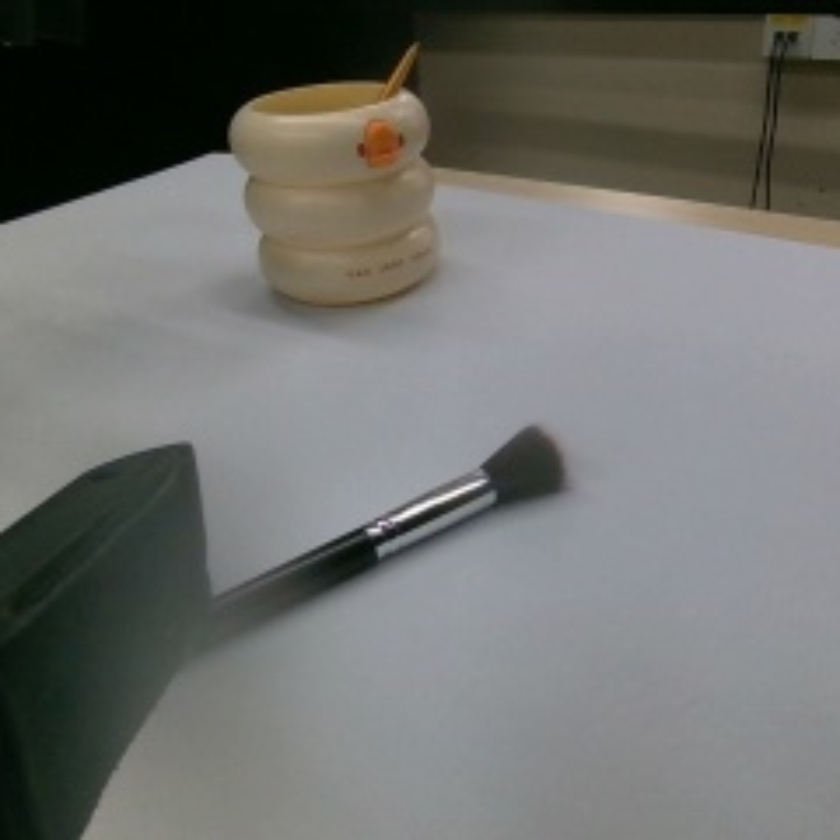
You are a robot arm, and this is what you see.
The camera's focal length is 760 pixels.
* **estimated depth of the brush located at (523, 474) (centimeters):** 26.4
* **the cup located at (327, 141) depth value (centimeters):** 35.7
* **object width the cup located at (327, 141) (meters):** 0.095
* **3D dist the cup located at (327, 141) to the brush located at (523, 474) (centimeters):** 19.7
